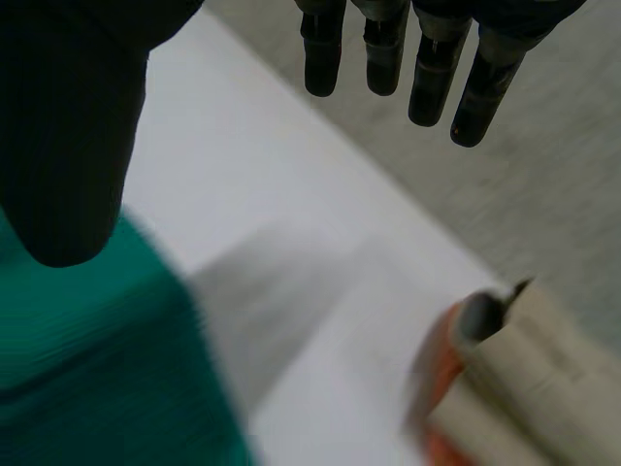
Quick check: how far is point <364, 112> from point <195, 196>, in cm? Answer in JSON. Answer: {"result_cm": 42.3}
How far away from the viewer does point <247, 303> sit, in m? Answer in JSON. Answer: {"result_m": 0.279}
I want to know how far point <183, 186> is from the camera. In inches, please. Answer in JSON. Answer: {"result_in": 12.7}
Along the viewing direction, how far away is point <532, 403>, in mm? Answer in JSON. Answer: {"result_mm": 225}
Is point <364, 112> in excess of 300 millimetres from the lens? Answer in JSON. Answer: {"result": true}
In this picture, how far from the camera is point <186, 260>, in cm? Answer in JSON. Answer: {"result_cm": 27.2}
